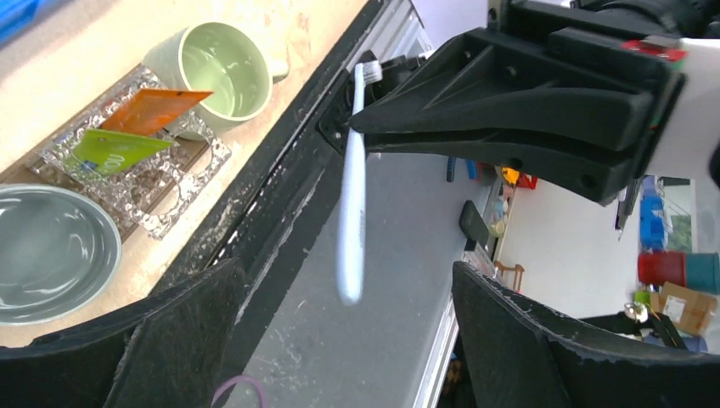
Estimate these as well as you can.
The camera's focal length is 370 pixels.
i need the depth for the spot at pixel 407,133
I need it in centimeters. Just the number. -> 17.9
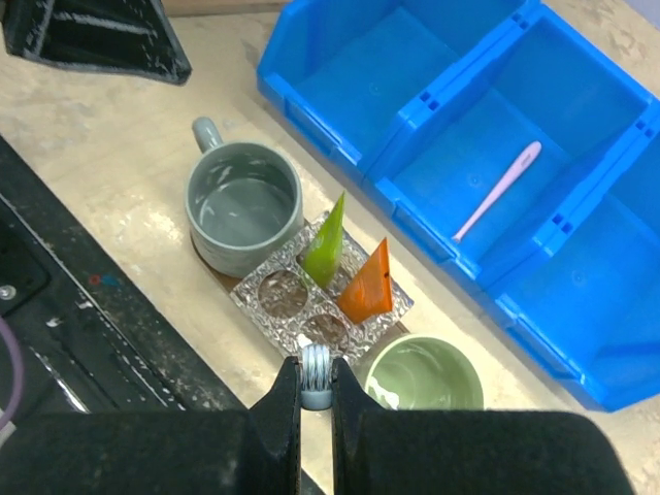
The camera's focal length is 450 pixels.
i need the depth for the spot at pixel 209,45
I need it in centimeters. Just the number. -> 50.9
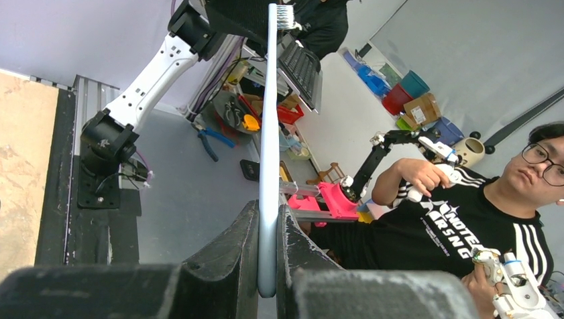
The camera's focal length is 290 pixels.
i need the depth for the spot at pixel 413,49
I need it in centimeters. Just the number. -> 267.6
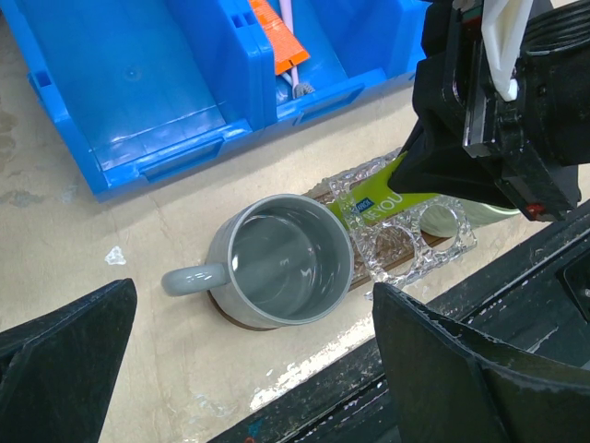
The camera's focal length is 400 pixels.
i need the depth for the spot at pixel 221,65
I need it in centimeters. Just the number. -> 34.0
